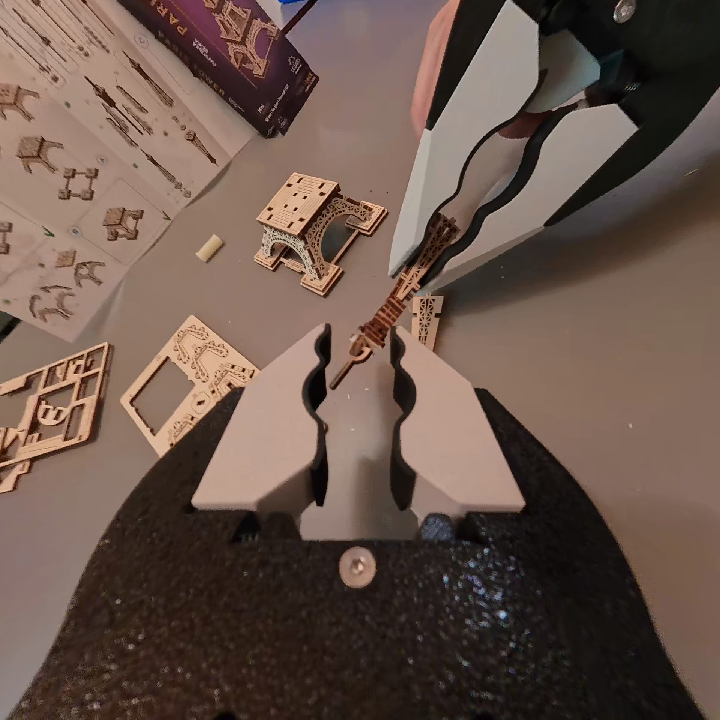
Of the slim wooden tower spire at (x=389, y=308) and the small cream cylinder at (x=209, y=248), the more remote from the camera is the small cream cylinder.
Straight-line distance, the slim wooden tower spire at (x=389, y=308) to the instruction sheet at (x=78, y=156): 327 mm.
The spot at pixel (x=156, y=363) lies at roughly 248 mm from the camera.
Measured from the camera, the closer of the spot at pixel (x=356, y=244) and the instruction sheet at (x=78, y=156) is the spot at pixel (x=356, y=244).
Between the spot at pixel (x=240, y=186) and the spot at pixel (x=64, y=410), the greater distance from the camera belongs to the spot at pixel (x=240, y=186).
